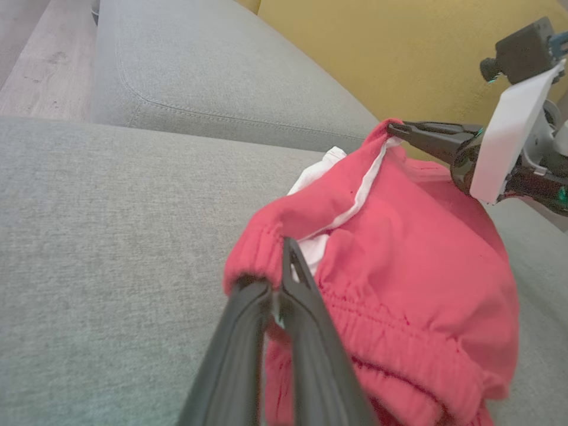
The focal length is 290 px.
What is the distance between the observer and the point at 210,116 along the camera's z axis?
1.376ft

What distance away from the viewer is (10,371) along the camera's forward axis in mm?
94

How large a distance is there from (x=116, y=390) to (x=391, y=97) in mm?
753

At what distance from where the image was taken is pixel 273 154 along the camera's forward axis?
290 mm

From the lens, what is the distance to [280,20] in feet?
3.702

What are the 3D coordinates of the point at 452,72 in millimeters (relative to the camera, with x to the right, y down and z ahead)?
(334, -279, 583)

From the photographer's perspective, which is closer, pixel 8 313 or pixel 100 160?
pixel 8 313

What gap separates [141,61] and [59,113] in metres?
0.592

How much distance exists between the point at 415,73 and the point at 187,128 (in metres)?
0.523

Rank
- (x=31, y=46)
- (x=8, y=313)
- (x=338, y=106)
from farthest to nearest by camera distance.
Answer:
(x=31, y=46)
(x=338, y=106)
(x=8, y=313)

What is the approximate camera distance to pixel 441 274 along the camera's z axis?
0.526 ft

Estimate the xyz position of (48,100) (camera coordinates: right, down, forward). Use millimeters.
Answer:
(-715, -343, 847)

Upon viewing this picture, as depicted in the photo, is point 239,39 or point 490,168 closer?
point 490,168

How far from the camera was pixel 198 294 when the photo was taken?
0.143 metres

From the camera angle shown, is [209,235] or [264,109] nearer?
[209,235]

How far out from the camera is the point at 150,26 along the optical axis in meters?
0.537

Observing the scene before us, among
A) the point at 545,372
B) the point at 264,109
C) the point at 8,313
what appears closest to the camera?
the point at 8,313

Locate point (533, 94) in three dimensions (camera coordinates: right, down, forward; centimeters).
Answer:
(16.8, -8.0, 19.5)

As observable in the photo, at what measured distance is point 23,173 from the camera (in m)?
0.165

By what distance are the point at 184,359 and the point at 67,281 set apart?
0.064m

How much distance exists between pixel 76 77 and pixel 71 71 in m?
0.047

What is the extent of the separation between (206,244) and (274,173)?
11.3 cm

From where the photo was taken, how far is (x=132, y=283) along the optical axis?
5.32 inches
